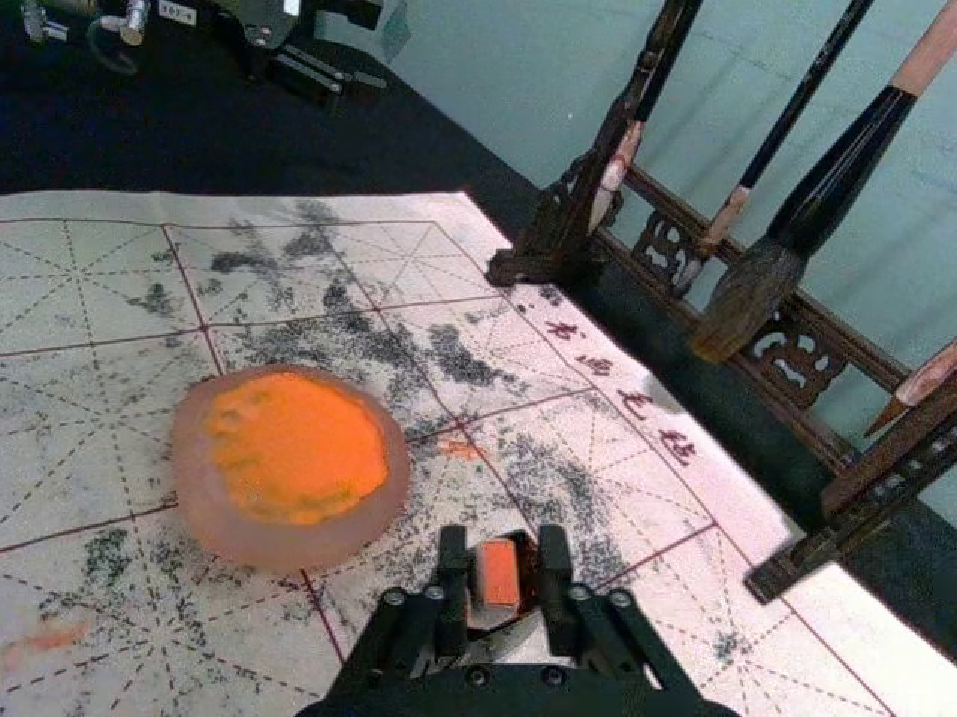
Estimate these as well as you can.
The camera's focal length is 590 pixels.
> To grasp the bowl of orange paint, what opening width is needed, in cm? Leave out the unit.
9.1
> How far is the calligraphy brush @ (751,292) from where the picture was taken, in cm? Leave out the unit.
27.8
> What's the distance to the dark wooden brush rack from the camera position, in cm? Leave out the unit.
29.4
